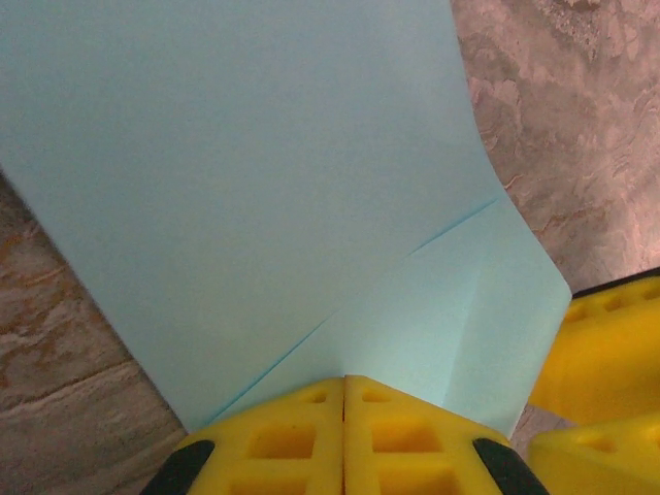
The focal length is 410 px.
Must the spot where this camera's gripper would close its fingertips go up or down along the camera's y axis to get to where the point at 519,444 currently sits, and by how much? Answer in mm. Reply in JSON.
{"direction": "down", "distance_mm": 40}

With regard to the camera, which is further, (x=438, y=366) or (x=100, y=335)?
(x=438, y=366)

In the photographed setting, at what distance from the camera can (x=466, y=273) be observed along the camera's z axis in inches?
4.51

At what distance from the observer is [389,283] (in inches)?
3.87

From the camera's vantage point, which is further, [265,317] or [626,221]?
[626,221]

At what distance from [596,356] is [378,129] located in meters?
0.095

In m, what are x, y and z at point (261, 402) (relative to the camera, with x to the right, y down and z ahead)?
(-0.015, 0.031, 0.082)

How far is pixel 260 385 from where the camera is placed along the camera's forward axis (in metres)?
0.081

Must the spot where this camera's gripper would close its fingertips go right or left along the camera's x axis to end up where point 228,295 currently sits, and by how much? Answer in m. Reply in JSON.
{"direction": "left", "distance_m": 0.021}

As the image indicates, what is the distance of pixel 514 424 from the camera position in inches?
5.32

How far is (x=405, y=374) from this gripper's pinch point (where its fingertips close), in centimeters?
2.1

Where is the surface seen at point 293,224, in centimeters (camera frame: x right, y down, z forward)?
(-0.8, -0.5, 8.1)

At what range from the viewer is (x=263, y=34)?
7.2 centimetres

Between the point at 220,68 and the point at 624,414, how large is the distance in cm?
14.6

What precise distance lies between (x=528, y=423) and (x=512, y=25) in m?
0.140

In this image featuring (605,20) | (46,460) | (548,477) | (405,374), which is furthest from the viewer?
(605,20)

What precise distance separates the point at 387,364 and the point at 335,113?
0.061 m

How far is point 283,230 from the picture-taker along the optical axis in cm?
8.0

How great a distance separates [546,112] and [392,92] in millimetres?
70

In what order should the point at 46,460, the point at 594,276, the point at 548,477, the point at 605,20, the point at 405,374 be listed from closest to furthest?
the point at 46,460 → the point at 548,477 → the point at 405,374 → the point at 605,20 → the point at 594,276

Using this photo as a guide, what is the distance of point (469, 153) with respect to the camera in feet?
0.364

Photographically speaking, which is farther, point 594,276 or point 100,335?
point 594,276

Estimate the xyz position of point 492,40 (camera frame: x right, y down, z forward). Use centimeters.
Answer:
(4.3, -5.7, 11.1)

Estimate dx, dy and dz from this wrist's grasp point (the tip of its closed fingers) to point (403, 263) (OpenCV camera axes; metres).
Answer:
(0.016, -0.031, 0.007)

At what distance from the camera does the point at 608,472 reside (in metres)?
0.073

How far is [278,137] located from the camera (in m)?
0.077

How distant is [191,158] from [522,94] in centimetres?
10.3
